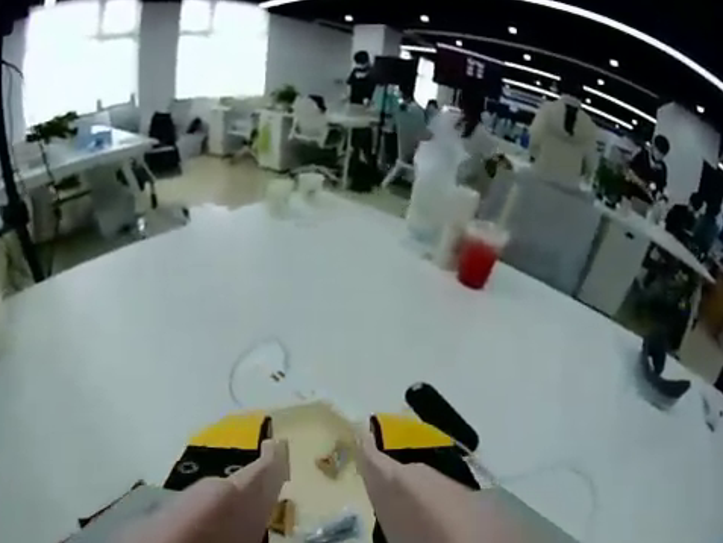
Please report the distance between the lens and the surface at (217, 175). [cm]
Somewhere near 345.8 cm.

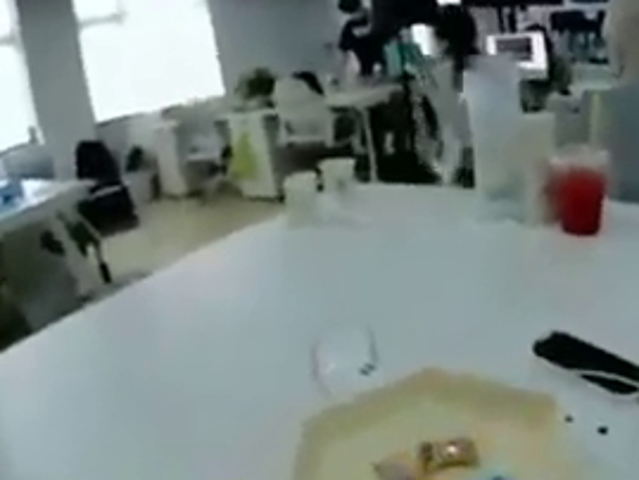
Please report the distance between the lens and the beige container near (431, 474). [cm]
Somewhere near 32.9 cm.

